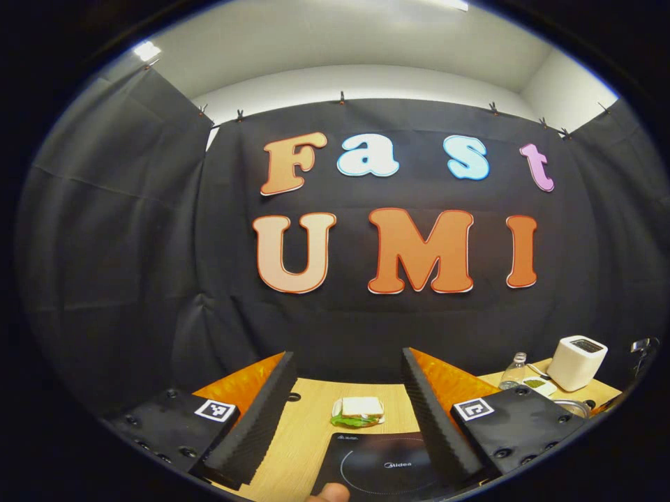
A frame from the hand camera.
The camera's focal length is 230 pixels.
Looking at this photo, what's the depth of the point at column 466, row 170? No need to be exact. Spell it out. -> seventy-one centimetres
I'd like the distance from the camera to the point at column 217, row 174. No need to be exact. Spell it out. -> ninety-one centimetres
Estimate the true distance between the point at column 466, row 170 and the point at column 217, row 174. No need to be exact. Spell it out. -> one hundred ten centimetres
Please tell me the depth of the point at column 359, row 215 as seen from the camera. No need to be exact. Spell it out. -> seventy-eight centimetres
Looking at this photo, what's the depth of the point at column 457, row 144? No need to be exact. Spell it out. -> seventy-three centimetres
Need depth of the point at column 465, row 121 from the camera. No need to be exact. Spell it out. -> seventy-three centimetres
Estimate depth: the point at column 522, row 178. No need to be exact. Spell it out. -> sixty-four centimetres
